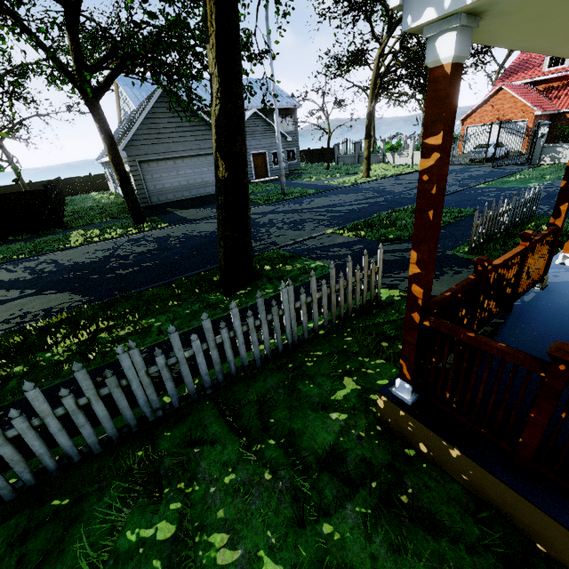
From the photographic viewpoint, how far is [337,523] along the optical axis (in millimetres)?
2207

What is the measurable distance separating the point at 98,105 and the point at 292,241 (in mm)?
10732

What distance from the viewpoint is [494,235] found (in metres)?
7.37

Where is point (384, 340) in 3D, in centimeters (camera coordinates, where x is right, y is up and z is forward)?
(147, -83, 417)

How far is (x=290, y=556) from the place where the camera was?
206 cm

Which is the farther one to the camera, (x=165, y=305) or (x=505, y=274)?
(x=165, y=305)

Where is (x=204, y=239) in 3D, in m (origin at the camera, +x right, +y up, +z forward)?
(-3.06, 1.71, 10.84)

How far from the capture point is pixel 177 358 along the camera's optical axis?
325 cm

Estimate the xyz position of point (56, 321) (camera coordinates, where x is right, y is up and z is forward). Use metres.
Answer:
(-4.77, -0.77, 5.95)

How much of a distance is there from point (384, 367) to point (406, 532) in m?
1.78

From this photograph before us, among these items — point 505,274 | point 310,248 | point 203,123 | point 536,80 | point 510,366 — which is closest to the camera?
point 510,366

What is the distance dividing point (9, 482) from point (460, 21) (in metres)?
4.89

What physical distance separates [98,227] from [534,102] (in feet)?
115

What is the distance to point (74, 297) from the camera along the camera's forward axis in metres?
7.19

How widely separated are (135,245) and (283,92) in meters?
26.8

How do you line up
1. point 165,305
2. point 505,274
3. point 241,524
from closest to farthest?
1. point 241,524
2. point 505,274
3. point 165,305

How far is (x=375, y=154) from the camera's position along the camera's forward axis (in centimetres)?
2973

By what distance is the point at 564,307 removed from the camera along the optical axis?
3.76m

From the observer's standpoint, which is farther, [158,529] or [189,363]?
[189,363]

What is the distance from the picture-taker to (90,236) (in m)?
12.8

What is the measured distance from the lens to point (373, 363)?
3770mm

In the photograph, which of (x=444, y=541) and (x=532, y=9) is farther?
(x=444, y=541)

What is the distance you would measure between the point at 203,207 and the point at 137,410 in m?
14.9
